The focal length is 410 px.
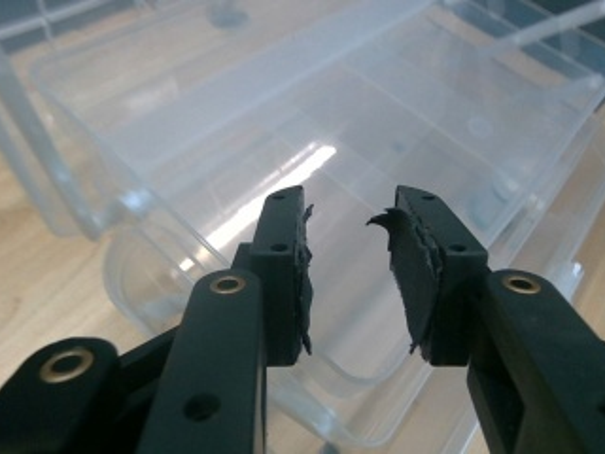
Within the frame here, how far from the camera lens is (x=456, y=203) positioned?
352 mm

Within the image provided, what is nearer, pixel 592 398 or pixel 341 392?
pixel 592 398

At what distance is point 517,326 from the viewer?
0.063 meters

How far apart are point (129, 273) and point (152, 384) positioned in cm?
25.9

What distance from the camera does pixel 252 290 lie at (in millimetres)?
75

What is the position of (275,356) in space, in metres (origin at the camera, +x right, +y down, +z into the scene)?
(-0.006, 0.028, 0.087)

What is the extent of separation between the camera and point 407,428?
0.883 ft

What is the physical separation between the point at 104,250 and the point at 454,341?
29.4 centimetres

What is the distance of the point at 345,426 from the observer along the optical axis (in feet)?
0.853

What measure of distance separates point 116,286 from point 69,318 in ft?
0.117

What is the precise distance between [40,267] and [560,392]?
33.8cm

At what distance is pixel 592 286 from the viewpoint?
34.1 cm

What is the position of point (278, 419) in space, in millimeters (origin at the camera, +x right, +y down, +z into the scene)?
(-15, 124, 265)

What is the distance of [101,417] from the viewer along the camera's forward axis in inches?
2.24

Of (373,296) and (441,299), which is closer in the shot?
(441,299)

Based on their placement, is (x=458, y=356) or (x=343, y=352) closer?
(x=458, y=356)

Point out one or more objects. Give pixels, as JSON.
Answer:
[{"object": "box", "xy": [447, 122]}]

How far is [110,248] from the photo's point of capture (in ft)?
1.043
